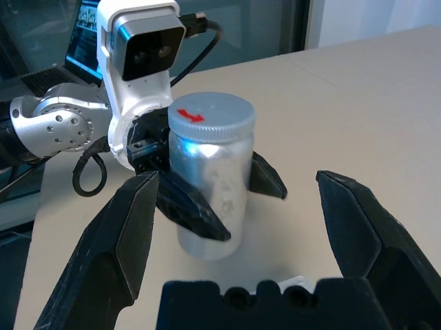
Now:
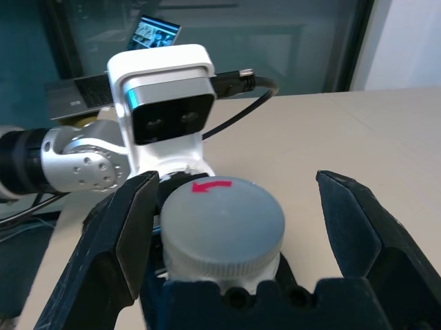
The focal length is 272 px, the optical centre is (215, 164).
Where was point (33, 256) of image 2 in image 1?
[14, 273]
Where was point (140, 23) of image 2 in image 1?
[82, 7]
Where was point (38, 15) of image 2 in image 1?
out of view
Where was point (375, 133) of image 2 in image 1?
[330, 81]
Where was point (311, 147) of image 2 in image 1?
[274, 103]
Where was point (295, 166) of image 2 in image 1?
[262, 121]
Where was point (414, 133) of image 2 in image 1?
[364, 76]
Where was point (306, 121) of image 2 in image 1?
[265, 81]
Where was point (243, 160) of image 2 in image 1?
hidden
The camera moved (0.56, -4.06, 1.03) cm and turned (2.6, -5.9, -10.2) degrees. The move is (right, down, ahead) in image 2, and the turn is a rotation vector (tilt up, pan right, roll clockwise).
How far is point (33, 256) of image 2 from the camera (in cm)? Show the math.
In image 1: (14, 273)
Lens distortion: small
Corrected for the turn = (14, 273) rotated by (-2.6, 5.9, 10.2) degrees = (36, 246)
Disparity in y = 246 - 256 = -10 px
Pixels from centre = 246 - 164 = 82 px
Depth = (focal length * move down - pixels from centre * move ahead) / disparity = (272 * (-4.06) - 82 * 1.03) / (-10) = (-1104.32 - 84.46) / (-10) = -1188.78 / (-10) = 118.9 cm
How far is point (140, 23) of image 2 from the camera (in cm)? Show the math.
In image 1: (82, 7)
Lens distortion: small
Corrected for the turn = (82, 7) rotated by (-2.6, 5.9, 10.2) degrees = (144, 11)
Disparity in y = 11 - 23 = -12 px
Pixels from centre = 11 - 164 = -153 px
Depth = (focal length * move down - pixels from centre * move ahead) / disparity = (272 * (-4.06) - (-153) * 1.03) / (-12) = (-1104.32 - (-157.59)) / (-12) = -946.73 / (-12) = 78.9 cm
